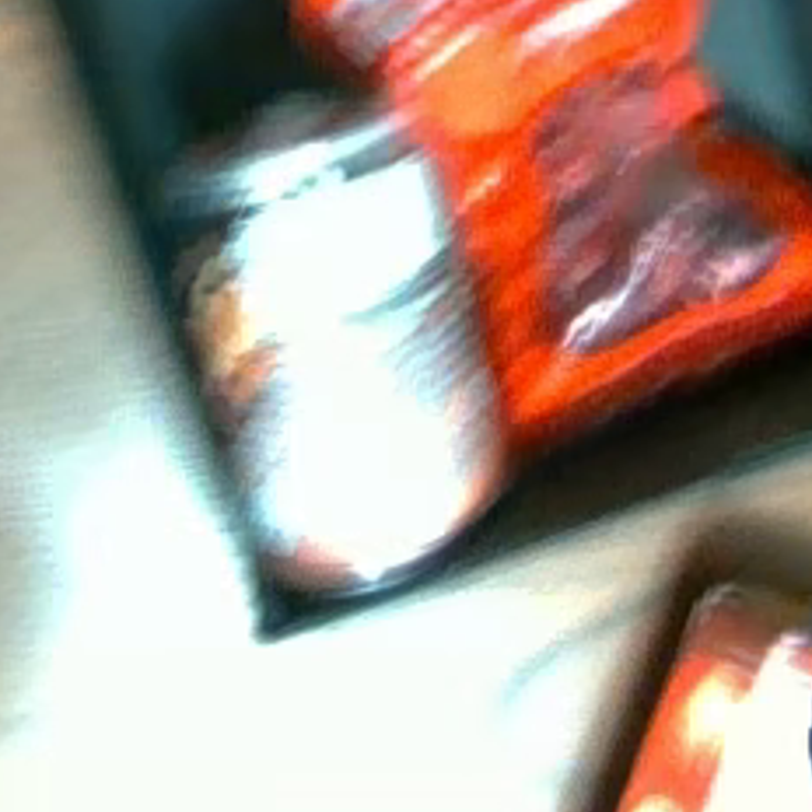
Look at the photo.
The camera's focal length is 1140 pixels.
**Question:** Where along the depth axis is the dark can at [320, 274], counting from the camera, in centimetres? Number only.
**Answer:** 25.3

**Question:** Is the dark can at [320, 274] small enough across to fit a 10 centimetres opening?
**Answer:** yep

